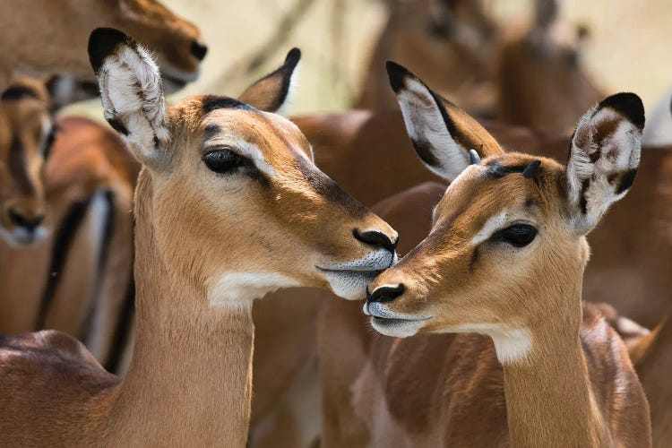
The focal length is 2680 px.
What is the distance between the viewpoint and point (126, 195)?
42.2 feet

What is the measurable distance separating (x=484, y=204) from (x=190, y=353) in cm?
92

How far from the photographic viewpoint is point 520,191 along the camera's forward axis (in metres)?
7.55

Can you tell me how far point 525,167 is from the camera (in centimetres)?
777

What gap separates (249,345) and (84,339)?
520 cm

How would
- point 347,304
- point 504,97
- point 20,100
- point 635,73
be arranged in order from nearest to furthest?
1. point 347,304
2. point 20,100
3. point 504,97
4. point 635,73

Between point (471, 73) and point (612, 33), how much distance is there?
32.4 feet

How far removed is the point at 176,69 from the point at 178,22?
0.33 m

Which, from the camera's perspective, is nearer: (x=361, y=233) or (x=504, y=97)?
(x=361, y=233)

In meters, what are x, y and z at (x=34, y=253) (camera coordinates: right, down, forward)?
(-1.47, 0.14, 13.07)

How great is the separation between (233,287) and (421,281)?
22.6 inches

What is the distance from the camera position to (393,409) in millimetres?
9789

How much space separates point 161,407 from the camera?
7523 millimetres

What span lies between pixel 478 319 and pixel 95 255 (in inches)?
225

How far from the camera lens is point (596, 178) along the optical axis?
7.59 meters

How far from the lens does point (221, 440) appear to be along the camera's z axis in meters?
7.45

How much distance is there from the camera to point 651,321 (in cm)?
1215

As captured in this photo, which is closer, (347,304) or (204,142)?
(204,142)

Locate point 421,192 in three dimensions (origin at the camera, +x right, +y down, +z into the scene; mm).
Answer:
(340, -126, 10648)

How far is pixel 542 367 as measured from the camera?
7.53 meters

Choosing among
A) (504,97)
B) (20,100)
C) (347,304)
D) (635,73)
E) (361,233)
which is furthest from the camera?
(635,73)

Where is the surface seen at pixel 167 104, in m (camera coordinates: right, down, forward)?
(-0.50, -0.35, 7.85)

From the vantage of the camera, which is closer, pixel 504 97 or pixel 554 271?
pixel 554 271
